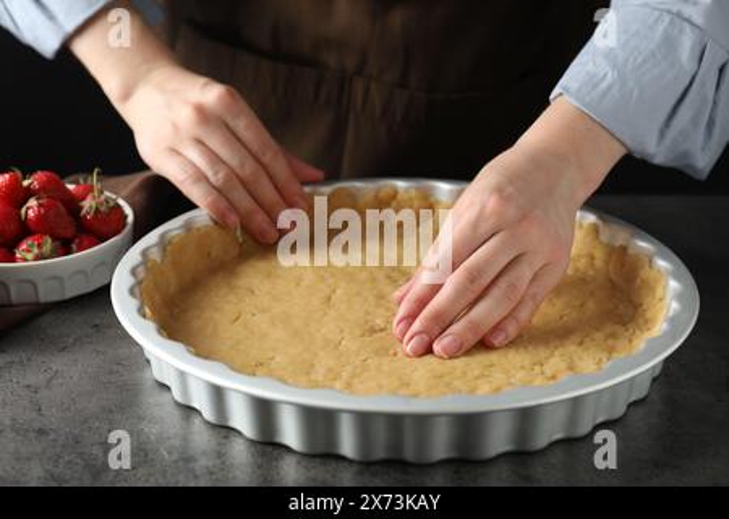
From one end to the other, the shortcrust pastry dough located at (360, 317) is roughly 11 inches.
Relative to the camera, the shortcrust pastry dough located at (360, 317) sits at a depth of 33 inches.
In this photo, of the ceramic baking dish located at (404, 412) and the red strawberry located at (49, 219), the more distant one is the red strawberry.
The estimated distance from the red strawberry located at (49, 219) to the shortcrust pastry dough located at (360, 317) is 7 inches.
